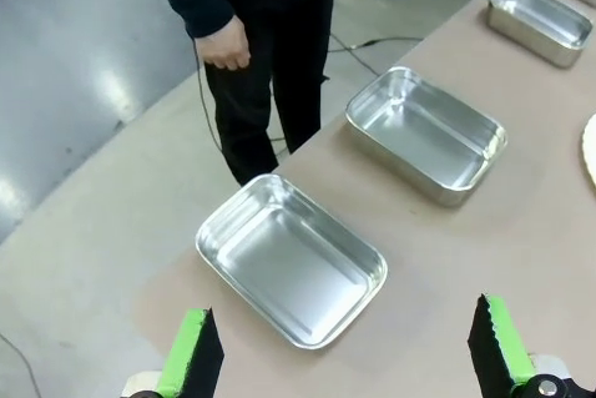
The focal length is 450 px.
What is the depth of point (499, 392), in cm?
10.3
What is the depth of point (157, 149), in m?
1.729
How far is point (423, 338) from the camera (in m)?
0.460
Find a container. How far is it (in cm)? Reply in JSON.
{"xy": [427, 135], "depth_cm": 59.1}
